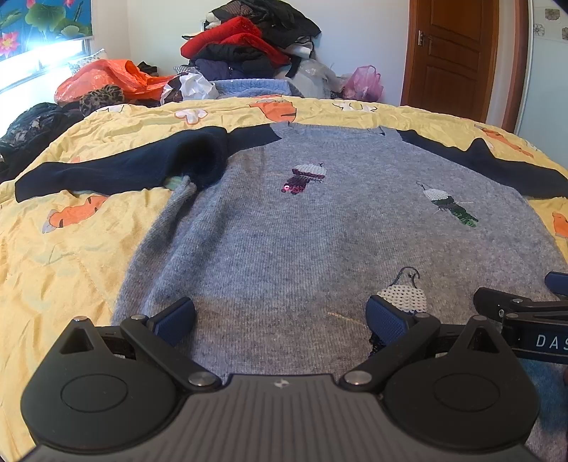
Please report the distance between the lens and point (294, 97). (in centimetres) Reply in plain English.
The range from the camera to point (294, 97) is 56.8 centimetres.
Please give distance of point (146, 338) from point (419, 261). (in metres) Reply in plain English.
Going straight from point (146, 338) to point (419, 261) covers 0.171 metres.
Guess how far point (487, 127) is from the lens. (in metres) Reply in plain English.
The camera sees point (487, 127) at a depth of 0.546 metres.
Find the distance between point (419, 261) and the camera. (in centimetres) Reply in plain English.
The z-distance from the camera to point (419, 261) is 16.9 centimetres.
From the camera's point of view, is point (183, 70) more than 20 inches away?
yes
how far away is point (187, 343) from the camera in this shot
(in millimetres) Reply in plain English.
Seen from the camera, point (187, 343) lies at a depth of 124 millimetres.
